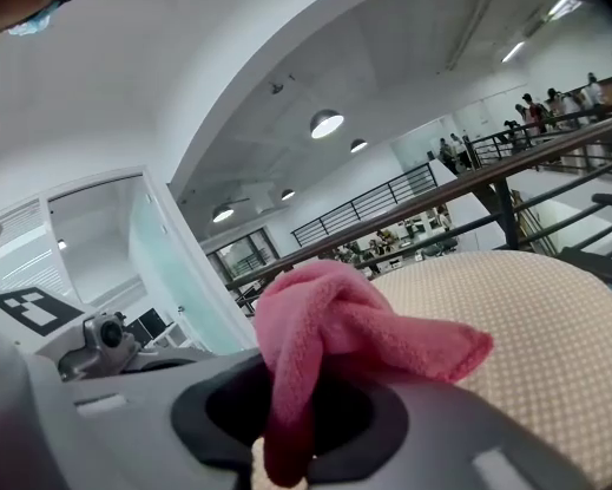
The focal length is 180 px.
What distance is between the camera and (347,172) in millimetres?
7224

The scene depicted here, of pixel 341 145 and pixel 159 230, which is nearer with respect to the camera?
pixel 159 230

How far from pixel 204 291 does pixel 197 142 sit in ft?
4.737

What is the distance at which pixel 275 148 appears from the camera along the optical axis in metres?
5.329

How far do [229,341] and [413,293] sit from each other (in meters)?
2.000

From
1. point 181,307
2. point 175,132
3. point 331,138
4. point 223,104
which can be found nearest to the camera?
point 223,104

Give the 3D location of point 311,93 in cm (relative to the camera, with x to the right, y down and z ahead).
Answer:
(19.2, -385.5, 382.1)

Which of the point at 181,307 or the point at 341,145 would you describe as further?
the point at 341,145

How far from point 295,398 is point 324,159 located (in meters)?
7.741

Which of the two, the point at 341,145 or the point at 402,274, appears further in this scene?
the point at 341,145

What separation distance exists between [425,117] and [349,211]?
4828mm

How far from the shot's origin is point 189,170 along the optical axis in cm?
165.0

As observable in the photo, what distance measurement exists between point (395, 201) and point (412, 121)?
125.62 inches

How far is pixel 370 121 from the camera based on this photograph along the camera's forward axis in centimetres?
567.2

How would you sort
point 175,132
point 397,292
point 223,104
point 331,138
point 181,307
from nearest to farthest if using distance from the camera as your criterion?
1. point 397,292
2. point 223,104
3. point 175,132
4. point 181,307
5. point 331,138

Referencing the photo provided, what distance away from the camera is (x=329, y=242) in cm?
113.6

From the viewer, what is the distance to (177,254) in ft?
5.194

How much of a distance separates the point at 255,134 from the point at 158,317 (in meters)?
5.011

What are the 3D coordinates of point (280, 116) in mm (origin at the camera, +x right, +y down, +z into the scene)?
(-642, -3406, 4138)

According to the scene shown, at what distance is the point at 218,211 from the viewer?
414.7 centimetres

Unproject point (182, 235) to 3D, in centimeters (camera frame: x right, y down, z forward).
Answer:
(-124.8, -11.3, 156.4)

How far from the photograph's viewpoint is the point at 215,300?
1623mm

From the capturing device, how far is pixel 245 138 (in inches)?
165.98
